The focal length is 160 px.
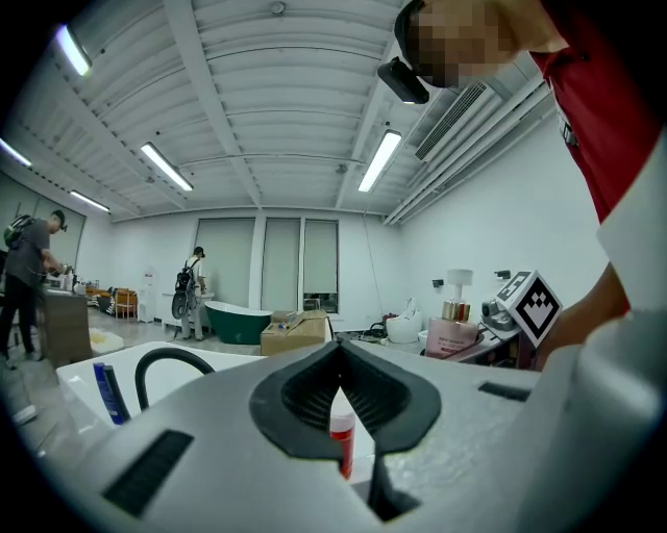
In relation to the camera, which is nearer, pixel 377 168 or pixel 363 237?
pixel 377 168

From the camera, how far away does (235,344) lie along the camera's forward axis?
2237 millimetres

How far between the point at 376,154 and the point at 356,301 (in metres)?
2.77

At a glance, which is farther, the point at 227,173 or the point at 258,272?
the point at 258,272

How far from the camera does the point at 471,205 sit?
1.88 metres

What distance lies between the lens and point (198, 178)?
2.25 m

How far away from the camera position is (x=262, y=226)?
3364 millimetres

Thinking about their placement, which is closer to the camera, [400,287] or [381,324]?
[381,324]

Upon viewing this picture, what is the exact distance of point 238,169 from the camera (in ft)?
6.64

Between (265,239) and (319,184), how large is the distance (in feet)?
5.68

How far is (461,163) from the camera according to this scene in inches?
64.77

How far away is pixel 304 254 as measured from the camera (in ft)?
11.35

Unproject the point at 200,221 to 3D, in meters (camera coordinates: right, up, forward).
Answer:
(-3.438, 1.137, 3.222)

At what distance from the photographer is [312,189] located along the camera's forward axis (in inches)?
121.24

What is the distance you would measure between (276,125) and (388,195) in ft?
8.34

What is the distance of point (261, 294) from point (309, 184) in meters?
2.48

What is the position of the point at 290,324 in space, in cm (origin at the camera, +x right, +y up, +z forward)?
(-61.6, -80.5, 203.1)

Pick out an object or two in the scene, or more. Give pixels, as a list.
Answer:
- white cap (342,424)
